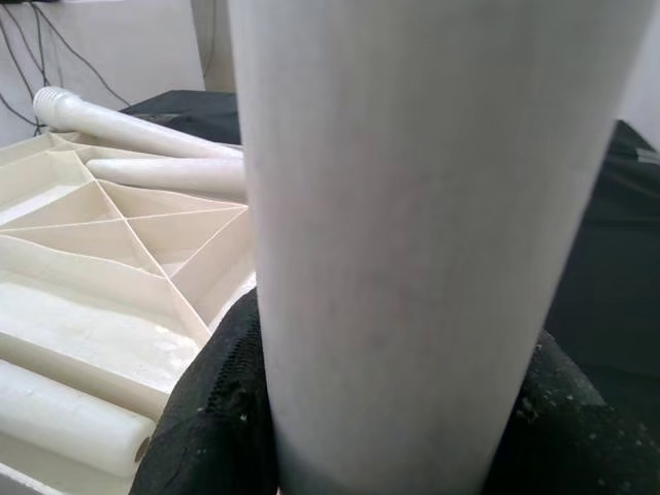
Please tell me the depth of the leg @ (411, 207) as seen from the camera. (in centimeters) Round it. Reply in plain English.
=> That's 5 centimetres.
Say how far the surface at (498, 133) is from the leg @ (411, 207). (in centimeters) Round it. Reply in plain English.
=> My estimate is 1 centimetre.
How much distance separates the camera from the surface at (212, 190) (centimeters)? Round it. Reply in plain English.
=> It's about 34 centimetres away.
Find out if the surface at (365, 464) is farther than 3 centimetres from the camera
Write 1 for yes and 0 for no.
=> 1
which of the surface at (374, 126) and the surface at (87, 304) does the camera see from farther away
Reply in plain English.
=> The surface at (87, 304) is the farther one.
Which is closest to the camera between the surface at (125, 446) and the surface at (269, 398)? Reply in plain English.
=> the surface at (269, 398)
